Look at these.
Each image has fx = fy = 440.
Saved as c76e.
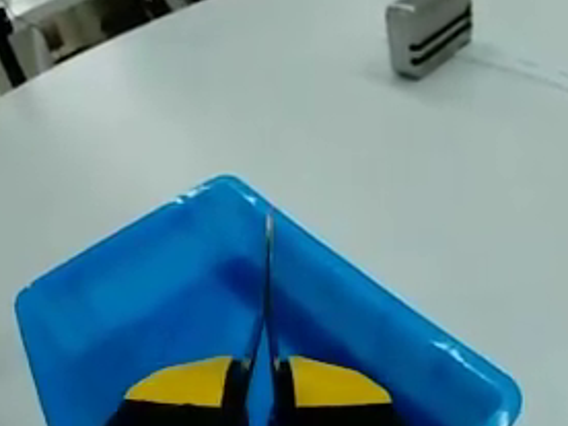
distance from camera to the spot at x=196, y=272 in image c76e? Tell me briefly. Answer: 218 millimeters or so.
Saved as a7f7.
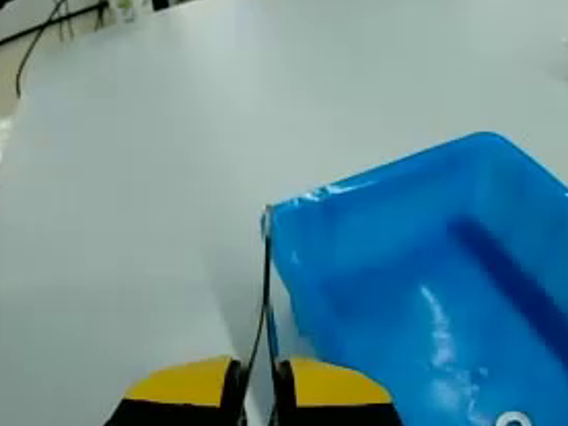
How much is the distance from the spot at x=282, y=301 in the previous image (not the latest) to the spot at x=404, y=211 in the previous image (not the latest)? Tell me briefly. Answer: Approximately 90 millimeters.
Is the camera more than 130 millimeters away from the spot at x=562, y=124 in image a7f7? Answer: Yes
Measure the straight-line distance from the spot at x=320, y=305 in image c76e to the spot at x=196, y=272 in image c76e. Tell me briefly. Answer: They're about 72 millimeters apart.
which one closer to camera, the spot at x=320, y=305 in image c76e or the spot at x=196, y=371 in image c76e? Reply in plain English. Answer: The spot at x=196, y=371 in image c76e, by the look of it.
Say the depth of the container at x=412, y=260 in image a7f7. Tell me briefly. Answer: About 201 millimeters.
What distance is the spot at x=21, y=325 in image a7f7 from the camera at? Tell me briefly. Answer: Close to 196 millimeters.
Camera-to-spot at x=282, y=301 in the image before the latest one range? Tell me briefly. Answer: Its depth is about 204 millimeters.
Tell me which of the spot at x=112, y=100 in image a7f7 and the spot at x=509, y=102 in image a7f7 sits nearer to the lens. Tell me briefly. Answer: Pretty sure it's the spot at x=509, y=102 in image a7f7.
